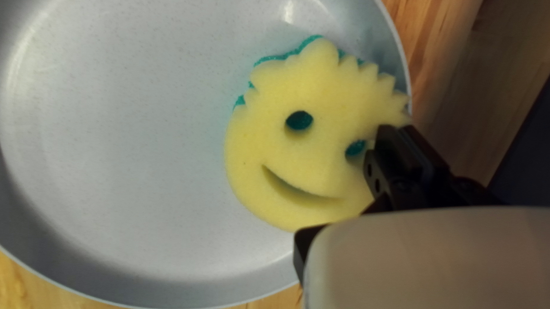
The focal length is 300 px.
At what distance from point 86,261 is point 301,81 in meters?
0.188

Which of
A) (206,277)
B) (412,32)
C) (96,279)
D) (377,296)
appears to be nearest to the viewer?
(377,296)

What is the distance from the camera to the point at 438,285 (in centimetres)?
6.2

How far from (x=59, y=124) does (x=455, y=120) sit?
258 millimetres

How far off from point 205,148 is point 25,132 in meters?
0.095

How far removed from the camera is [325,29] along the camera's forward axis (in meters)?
0.170

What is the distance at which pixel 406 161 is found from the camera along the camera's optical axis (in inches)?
4.70

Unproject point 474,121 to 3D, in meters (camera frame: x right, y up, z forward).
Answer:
(0.152, 0.024, 0.229)

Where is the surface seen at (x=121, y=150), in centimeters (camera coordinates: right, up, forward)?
(-8.9, 0.1, 17.9)

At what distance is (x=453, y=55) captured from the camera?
0.198 metres

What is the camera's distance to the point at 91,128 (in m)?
0.169

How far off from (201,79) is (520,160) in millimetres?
268

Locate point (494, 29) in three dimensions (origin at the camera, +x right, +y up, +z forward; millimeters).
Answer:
(143, 79, 195)

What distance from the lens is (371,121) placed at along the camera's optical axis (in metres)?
0.151

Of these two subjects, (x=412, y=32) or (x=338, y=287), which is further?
(x=412, y=32)

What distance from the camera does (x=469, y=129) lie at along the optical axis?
0.233m

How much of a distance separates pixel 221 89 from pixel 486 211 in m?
0.138

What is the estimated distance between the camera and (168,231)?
21.5 centimetres

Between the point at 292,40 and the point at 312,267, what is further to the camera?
the point at 292,40

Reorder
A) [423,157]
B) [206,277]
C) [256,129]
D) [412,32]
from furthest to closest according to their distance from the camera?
[206,277]
[412,32]
[256,129]
[423,157]

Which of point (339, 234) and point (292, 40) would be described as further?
point (292, 40)

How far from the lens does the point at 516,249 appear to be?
68 millimetres

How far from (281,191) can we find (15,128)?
145 millimetres
